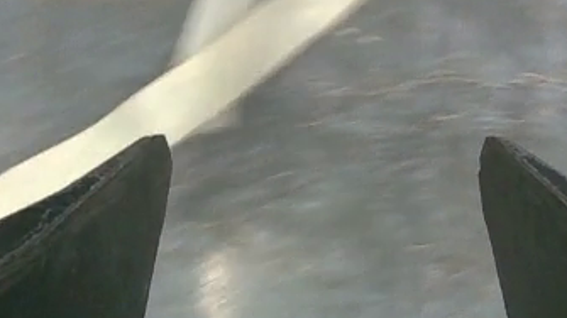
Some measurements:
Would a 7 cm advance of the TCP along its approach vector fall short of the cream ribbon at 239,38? Yes
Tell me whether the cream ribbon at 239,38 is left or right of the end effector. Left, that's it.
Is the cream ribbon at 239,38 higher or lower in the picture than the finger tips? The cream ribbon at 239,38 is higher in the picture.
